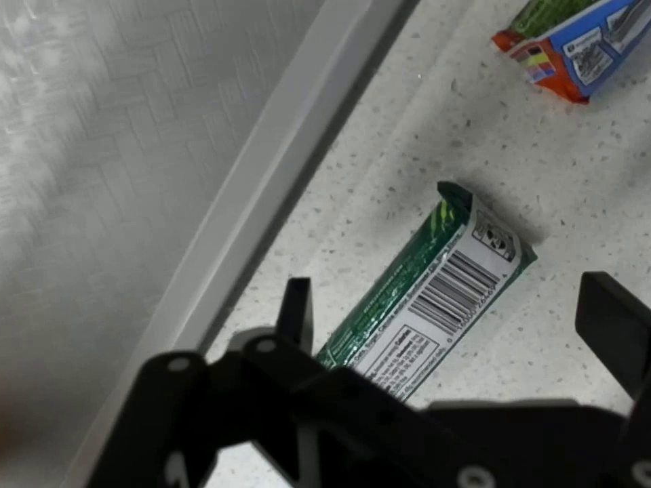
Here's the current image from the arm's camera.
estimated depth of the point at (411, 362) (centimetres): 21.1
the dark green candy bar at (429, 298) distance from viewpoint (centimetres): 19.8
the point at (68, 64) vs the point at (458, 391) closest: point at (68, 64)
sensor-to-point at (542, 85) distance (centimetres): 18.2
